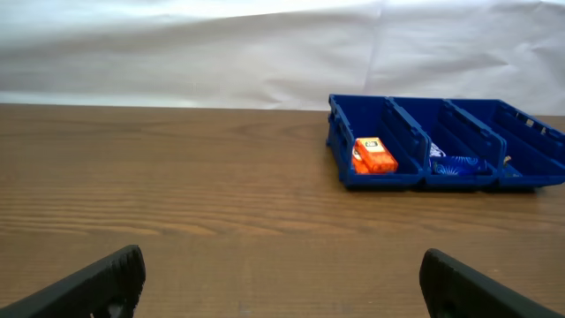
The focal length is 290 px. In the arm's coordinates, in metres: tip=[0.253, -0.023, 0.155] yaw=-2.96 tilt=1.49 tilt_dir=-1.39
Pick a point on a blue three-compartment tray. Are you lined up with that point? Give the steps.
Blue three-compartment tray: pixel (479, 128)
Where the gripper would land, going straight down: below the image
Error right in the image ≈ 0.265 m
Error up in the image ≈ 0.311 m
Image right, in the arm's axes = (cos(yaw), sin(yaw)) = (cos(-2.96), sin(-2.96)) = (-0.984, -0.181)
Image up, in the arm's axes = (-sin(yaw), cos(yaw)) = (0.181, -0.984)
Move = error right × image right + error up × image up = 0.265 × (-0.984, -0.181) + 0.311 × (0.181, -0.984) = (-0.204, -0.354) m
Target = tip + move = (0.253, -0.023) + (-0.204, -0.354) = (0.049, -0.377) m
Distance to move = √((-0.204)² + (-0.354)²) = 0.409 m
Lined up (within 0.02 m)? 0.409 ≥ 0.02, so no
